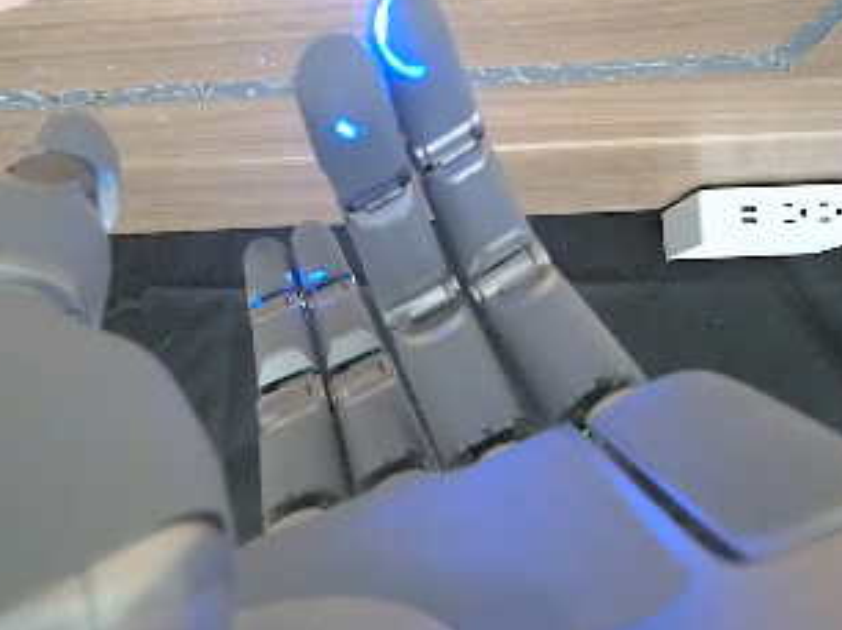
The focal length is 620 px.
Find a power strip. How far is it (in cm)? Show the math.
Pixel: (744, 221)
Opposite edges: (762, 188), (765, 254)
Apparent size = √((765 - 762)² + (254 - 188)²) = 66 px
True size ≈ 5.6 cm
Distance = focal length · true size / apparent size = 620 · 5.6 / 66 = 52.6 cm
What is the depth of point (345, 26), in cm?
26.8
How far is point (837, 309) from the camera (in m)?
0.549
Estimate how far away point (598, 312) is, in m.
0.570
